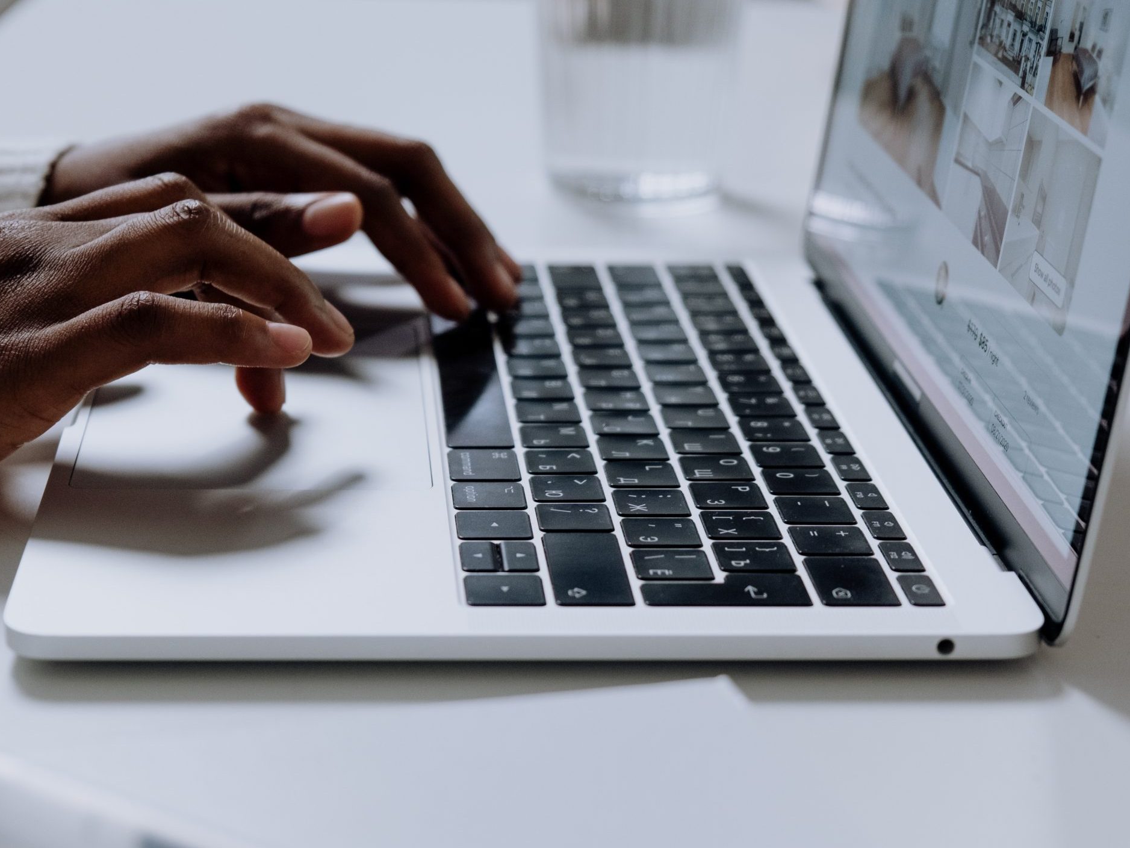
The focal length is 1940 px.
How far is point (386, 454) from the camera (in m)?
0.457
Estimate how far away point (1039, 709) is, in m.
0.391
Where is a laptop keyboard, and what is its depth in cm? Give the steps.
Location: (657, 450)
Opposite edges: (439, 367), (938, 594)
Apparent span = sqrt((938 - 439)^2 + (594 - 367)^2) = 548 px
True span: about 12.9 cm
Distance from the camera = focal length * true span / apparent span = 1940 * 12.9 / 548 = 45.7 cm
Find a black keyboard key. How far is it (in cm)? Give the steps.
Location: (731, 592)
Opposite edges: (643, 594), (808, 591)
Apparent span = sqrt((808 - 643)^2 + (594 - 591)^2) = 165 px
True span: about 3.4 cm
Distance from the camera = focal length * true span / apparent span = 1940 * 3.4 / 165 = 40.0 cm
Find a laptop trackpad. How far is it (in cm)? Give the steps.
Location: (277, 449)
Opposite edges: (80, 446), (425, 412)
Apparent span = sqrt((425 - 80)^2 + (446 - 412)^2) = 347 px
True span: about 8.4 cm
Distance from the camera = focal length * true span / apparent span = 1940 * 8.4 / 347 = 47.0 cm
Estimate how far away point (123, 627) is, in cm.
38.7
